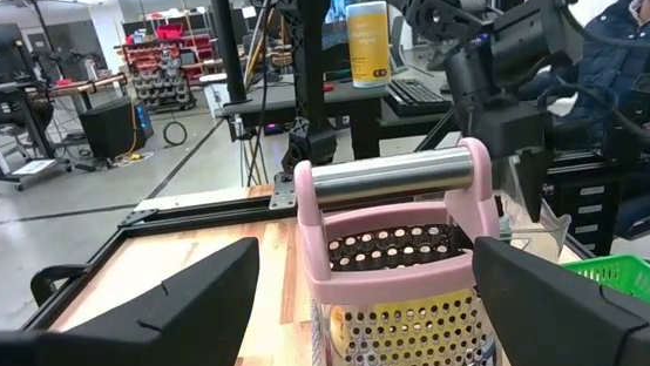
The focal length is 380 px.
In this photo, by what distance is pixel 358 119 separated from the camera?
1050 millimetres

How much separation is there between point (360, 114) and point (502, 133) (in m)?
0.679

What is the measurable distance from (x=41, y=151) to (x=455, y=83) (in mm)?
4998

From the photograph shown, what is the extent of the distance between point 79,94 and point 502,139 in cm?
498.3

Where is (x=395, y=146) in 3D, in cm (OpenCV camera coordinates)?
(20.4, -10.6, 108.9)

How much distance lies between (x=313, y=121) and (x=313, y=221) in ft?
1.483

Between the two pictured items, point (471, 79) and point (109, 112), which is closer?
point (471, 79)

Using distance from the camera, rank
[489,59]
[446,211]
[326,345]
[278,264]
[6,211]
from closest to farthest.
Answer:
[326,345], [446,211], [489,59], [278,264], [6,211]

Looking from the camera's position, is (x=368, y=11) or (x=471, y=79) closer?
(x=471, y=79)

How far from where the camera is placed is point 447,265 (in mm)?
201

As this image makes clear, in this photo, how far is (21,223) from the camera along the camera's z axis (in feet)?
10.073

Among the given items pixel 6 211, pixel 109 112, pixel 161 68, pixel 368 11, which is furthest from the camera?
pixel 161 68

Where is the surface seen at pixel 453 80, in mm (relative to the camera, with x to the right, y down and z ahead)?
(144, -115, 420)

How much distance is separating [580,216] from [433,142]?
0.336 meters

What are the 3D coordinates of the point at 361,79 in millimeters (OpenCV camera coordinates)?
(102, -286, 1044)

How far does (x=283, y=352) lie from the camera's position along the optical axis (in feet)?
1.394

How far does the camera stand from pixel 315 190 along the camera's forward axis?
0.211 m

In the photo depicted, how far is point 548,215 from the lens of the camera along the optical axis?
0.459m

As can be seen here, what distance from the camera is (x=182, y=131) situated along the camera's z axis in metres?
5.006

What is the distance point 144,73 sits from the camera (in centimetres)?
490.2

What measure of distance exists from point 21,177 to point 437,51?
464.3 centimetres

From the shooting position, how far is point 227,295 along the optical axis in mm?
82

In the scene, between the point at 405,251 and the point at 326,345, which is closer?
the point at 326,345
